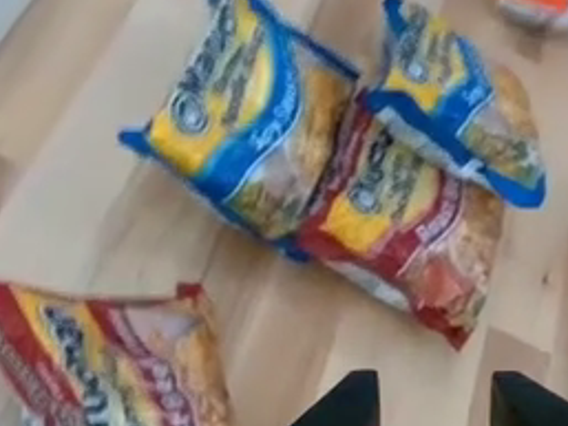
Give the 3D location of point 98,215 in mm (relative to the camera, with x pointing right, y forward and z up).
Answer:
(-92, 376, -2)

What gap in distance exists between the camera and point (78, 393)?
0.26 m

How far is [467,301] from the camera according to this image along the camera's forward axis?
1.250 feet

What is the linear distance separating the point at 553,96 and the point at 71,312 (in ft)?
1.31

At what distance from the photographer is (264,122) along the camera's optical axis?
37.7 centimetres

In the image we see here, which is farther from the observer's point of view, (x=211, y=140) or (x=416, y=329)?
(x=416, y=329)

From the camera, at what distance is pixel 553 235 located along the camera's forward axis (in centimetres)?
47.2

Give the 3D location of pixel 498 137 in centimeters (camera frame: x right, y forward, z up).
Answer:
(12.3, 40.3, 4.3)

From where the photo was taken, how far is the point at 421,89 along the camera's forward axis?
39.3 centimetres

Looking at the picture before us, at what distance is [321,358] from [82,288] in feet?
0.41

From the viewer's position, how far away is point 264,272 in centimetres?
39.0

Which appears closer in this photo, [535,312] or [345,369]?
[345,369]

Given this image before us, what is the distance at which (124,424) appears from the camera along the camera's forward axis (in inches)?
10.41

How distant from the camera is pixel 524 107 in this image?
445 millimetres

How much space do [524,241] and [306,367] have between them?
0.18 meters

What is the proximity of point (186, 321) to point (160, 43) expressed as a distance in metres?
0.18

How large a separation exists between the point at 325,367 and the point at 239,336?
1.92 inches

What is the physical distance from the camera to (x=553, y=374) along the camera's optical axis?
419 mm

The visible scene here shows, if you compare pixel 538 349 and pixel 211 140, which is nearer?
pixel 211 140

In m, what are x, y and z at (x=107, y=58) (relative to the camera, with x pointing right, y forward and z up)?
(-0.097, 0.422, 0.085)

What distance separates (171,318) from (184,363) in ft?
0.07
